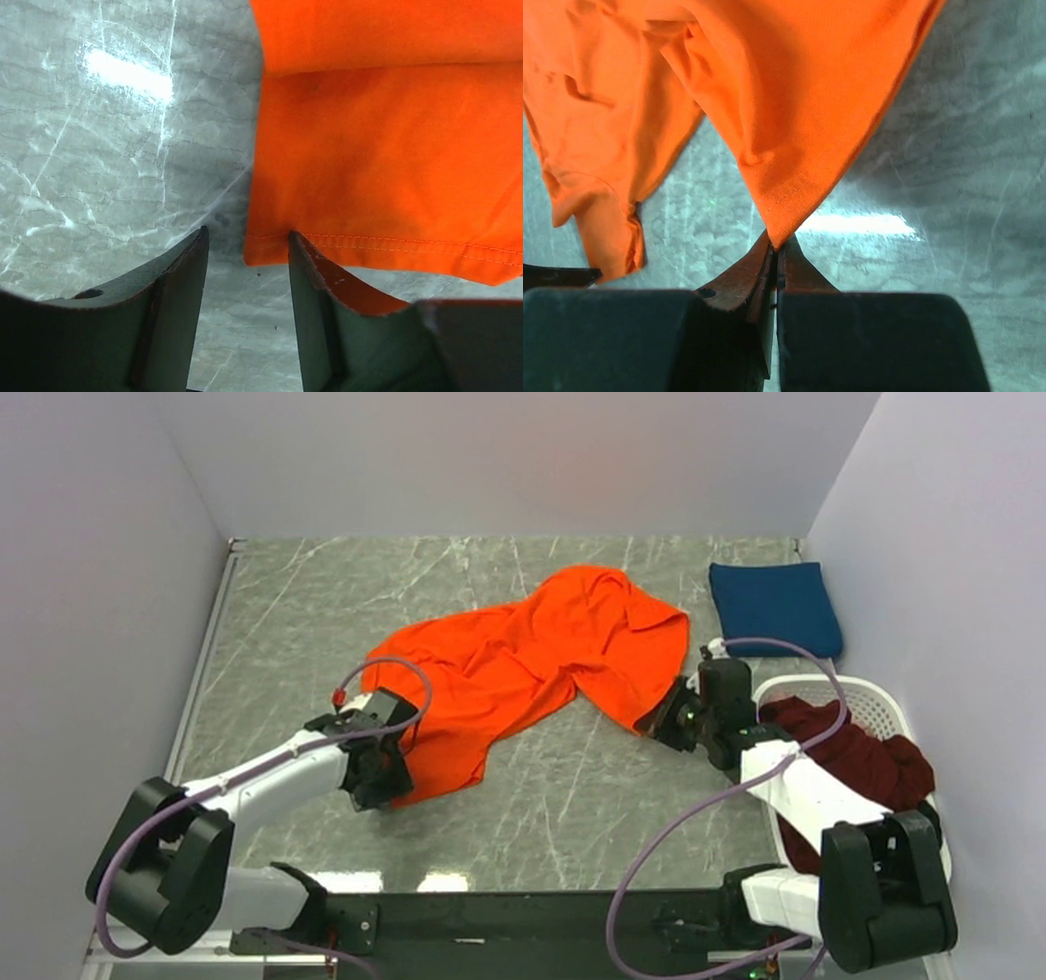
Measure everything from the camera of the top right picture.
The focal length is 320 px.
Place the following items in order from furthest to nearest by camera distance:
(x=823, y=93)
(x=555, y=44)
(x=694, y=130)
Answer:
1. (x=555, y=44)
2. (x=694, y=130)
3. (x=823, y=93)

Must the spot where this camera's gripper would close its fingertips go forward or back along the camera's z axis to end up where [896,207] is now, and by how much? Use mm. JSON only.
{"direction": "forward", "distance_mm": 25}

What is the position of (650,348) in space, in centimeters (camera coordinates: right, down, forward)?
(-1.3, 1.5, 3.0)

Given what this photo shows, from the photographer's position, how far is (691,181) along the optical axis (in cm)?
27.2

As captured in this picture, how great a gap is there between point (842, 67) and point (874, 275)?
119mm

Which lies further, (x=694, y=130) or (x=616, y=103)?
(x=616, y=103)

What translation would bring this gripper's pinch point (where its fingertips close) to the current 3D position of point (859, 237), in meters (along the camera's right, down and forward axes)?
(0.046, 0.007, 0.042)

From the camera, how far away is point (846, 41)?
16.1 cm

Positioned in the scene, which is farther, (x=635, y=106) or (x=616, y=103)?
(x=616, y=103)

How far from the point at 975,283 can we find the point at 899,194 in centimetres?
5.8

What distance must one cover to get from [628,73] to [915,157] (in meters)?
0.264

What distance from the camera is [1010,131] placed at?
13.7cm

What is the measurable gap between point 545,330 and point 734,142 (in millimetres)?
151

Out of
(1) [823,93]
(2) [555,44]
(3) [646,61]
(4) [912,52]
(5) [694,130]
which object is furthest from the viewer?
(2) [555,44]

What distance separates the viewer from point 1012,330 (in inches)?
6.04

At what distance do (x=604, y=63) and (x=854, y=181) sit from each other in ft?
0.892

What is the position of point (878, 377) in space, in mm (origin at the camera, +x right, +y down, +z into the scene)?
(8, 16, 29)

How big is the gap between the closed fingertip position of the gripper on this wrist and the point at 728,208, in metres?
0.113

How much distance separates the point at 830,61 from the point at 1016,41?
0.081 meters

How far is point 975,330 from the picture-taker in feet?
0.537

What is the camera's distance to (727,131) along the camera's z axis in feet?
0.599

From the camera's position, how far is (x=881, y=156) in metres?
0.173

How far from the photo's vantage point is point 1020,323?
0.151 metres

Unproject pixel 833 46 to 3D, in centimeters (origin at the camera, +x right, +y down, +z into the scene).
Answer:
(2.2, -7.7, 16.5)

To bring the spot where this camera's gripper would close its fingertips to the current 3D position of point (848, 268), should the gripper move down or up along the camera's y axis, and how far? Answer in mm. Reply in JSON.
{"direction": "down", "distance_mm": 28}

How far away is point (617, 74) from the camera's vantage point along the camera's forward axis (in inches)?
11.77

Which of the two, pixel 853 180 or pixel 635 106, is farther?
pixel 635 106
